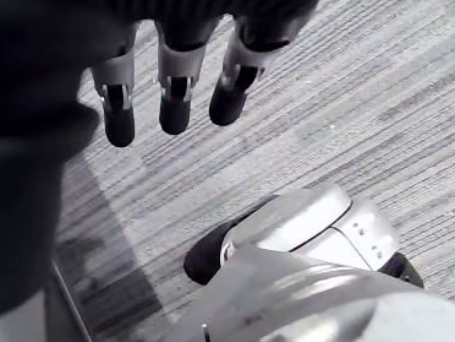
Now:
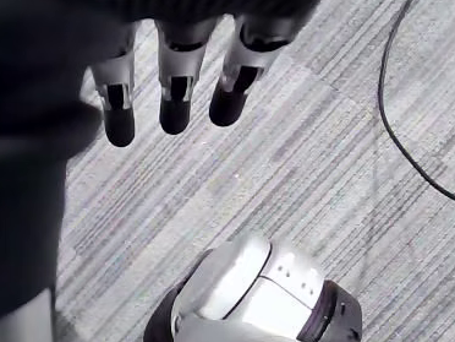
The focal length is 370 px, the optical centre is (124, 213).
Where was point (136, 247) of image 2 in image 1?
[202, 173]
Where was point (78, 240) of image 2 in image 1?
[148, 152]
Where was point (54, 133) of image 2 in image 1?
on the gripper
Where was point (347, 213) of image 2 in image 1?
[440, 197]
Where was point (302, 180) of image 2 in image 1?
[404, 149]
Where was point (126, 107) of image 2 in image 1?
on the gripper
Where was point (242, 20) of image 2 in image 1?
on the gripper
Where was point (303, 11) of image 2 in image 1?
on the gripper
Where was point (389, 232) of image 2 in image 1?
out of view
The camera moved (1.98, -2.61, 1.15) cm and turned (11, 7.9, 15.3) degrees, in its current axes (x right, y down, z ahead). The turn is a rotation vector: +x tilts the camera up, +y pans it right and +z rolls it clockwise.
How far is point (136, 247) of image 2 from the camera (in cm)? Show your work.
In image 1: (202, 173)
Lens distortion: small
Without the rotation = (202, 173) rotated by (-11, -7.9, -15.3) degrees = (146, 232)
Disparity in y = 232 − 247 = -15 px
Pixels from centre = 232 − 213 = 19 px
Depth = (focal length × move down − pixels from centre × move ahead) / disparity = (370 × (-2.61) − 19 × 1.15) / (-15) = (-965.7 − 21.85) / (-15) = -987.55 / (-15) = 65.8 cm
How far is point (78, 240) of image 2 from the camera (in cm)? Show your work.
In image 1: (148, 152)
Lens distortion: small
Without the rotation = (148, 152) rotated by (-11, -7.9, -15.3) degrees = (90, 225)
Disparity in y = 225 − 240 = -15 px
Pixels from centre = 225 − 213 = 12 px
Depth = (focal length × move down − pixels from centre × move ahead) / disparity = (370 × (-2.61) − 12 × 1.15) / (-15) = (-965.7 − 13.8) / (-15) = -979.5 / (-15) = 65.3 cm
